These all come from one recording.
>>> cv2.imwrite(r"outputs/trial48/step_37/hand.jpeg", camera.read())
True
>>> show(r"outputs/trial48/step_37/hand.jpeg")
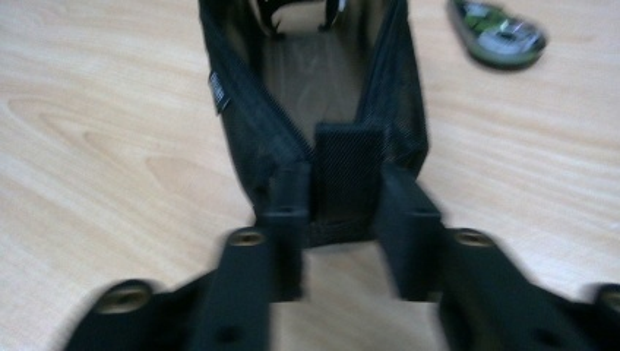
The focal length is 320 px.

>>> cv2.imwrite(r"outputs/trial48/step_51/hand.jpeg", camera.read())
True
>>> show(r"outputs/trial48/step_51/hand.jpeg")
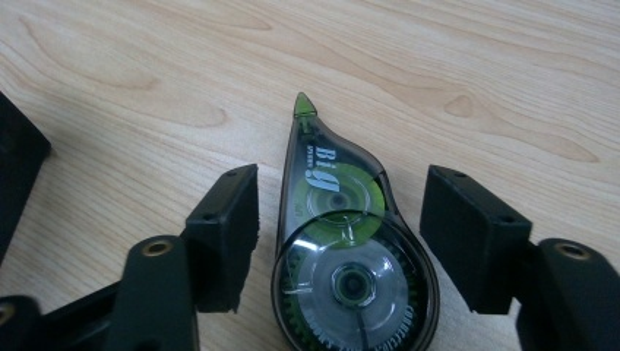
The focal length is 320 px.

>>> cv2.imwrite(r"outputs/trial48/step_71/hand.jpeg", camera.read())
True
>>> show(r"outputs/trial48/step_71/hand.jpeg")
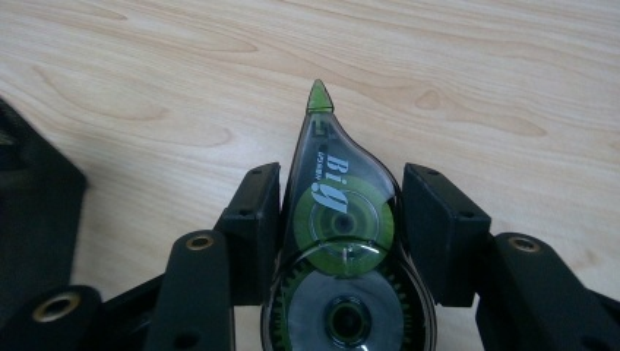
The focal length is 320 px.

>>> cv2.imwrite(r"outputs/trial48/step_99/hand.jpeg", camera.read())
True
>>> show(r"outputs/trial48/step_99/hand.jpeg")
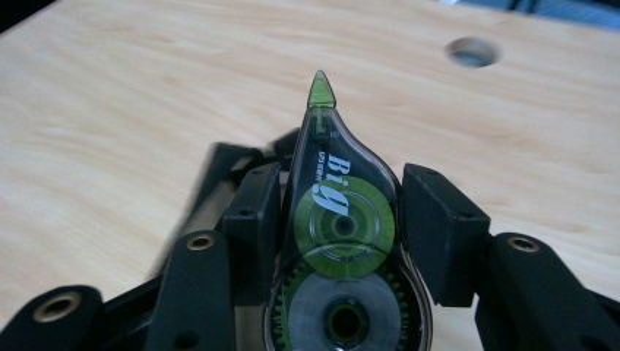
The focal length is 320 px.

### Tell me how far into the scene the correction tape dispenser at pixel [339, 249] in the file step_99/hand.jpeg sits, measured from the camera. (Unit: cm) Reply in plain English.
The correction tape dispenser at pixel [339, 249] in the file step_99/hand.jpeg is at a depth of 8.1 cm.

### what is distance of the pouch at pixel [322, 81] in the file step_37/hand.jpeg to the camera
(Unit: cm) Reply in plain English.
Measured from the camera, the pouch at pixel [322, 81] in the file step_37/hand.jpeg is 22.2 cm away.

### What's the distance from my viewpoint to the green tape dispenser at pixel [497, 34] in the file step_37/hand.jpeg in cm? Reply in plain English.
The distance from the camera to the green tape dispenser at pixel [497, 34] in the file step_37/hand.jpeg comes out to 22.0 cm.

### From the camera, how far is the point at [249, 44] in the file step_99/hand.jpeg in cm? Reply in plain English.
The point at [249, 44] in the file step_99/hand.jpeg sits 36.2 cm from the camera.

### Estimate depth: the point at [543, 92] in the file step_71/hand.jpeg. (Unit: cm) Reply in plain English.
The z-distance from the camera to the point at [543, 92] in the file step_71/hand.jpeg is 16.9 cm.

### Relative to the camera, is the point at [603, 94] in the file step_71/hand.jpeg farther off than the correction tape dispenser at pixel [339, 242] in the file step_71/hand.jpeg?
yep

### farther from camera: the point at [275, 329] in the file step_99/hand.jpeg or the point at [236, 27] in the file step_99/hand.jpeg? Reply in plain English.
Measured from the camera, the farther of the point at [275, 329] in the file step_99/hand.jpeg and the point at [236, 27] in the file step_99/hand.jpeg is the point at [236, 27] in the file step_99/hand.jpeg.

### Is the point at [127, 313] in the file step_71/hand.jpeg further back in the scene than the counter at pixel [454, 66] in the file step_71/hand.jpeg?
nope

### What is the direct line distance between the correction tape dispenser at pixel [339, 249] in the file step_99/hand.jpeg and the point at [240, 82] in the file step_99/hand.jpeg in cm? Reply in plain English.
The distance separating the correction tape dispenser at pixel [339, 249] in the file step_99/hand.jpeg and the point at [240, 82] in the file step_99/hand.jpeg is roughly 28.3 cm.

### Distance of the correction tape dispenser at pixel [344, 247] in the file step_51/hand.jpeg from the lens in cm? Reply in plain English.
Judging by eye, the correction tape dispenser at pixel [344, 247] in the file step_51/hand.jpeg is 9.7 cm from the camera.

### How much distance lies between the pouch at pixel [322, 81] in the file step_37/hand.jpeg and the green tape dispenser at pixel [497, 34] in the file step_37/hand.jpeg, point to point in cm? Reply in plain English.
distance from the pouch at pixel [322, 81] in the file step_37/hand.jpeg to the green tape dispenser at pixel [497, 34] in the file step_37/hand.jpeg is roughly 12.7 cm

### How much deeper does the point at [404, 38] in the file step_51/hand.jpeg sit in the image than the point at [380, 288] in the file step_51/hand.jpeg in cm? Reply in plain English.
The difference in camera distance, the point at [404, 38] in the file step_51/hand.jpeg minus the point at [380, 288] in the file step_51/hand.jpeg, is 7.7 cm.

